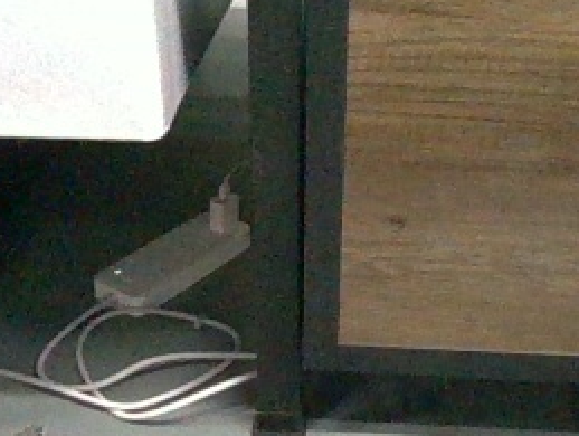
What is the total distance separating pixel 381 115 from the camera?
69.3 cm

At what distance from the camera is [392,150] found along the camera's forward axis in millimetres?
706

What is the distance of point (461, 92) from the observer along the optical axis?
0.68m

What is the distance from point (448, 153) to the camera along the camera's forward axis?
2.305 feet

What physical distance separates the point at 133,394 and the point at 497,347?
38.0 cm

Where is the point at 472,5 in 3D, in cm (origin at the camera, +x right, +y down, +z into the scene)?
(13.2, -15.2, 64.7)

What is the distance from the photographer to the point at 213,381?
0.94m

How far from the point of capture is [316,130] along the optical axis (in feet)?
2.31

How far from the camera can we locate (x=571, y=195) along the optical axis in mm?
709

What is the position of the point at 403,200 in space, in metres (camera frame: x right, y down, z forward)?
(0.093, -0.014, 0.726)

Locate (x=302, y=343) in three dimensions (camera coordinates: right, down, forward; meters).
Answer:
(0.013, 0.115, 0.812)

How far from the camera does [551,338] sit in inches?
30.66

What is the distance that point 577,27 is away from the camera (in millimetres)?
644
